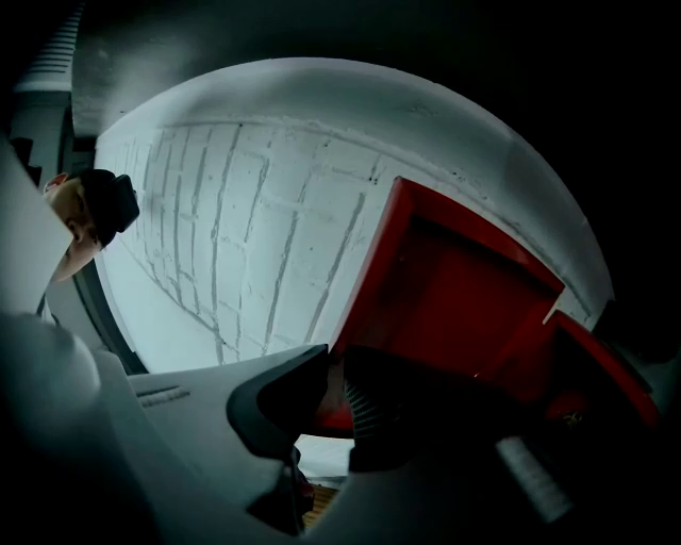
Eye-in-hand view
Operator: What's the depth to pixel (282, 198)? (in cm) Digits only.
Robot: 17
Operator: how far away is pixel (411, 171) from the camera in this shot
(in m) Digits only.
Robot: 0.14
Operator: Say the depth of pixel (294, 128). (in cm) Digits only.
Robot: 14
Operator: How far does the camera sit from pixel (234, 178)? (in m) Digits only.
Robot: 0.18
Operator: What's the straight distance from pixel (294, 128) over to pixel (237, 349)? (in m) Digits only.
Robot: 0.40
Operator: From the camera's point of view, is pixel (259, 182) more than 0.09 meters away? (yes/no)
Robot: yes
